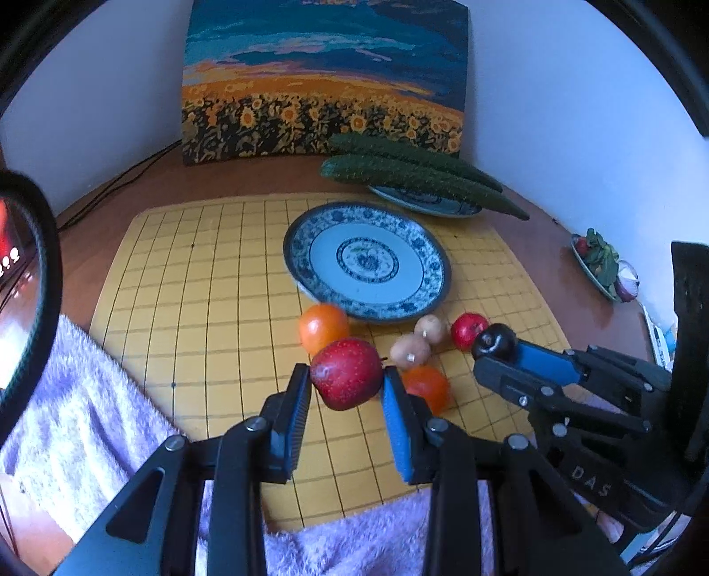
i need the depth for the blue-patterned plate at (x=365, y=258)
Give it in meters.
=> About 0.242 meters.
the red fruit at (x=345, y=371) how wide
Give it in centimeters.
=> About 2.9 centimeters.
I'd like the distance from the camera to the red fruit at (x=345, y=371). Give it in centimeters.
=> About 10.6 centimeters.
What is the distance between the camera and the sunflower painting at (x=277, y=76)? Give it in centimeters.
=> About 29.2 centimeters.
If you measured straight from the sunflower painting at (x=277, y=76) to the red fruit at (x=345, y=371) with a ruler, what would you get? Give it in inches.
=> About 16.4 inches.
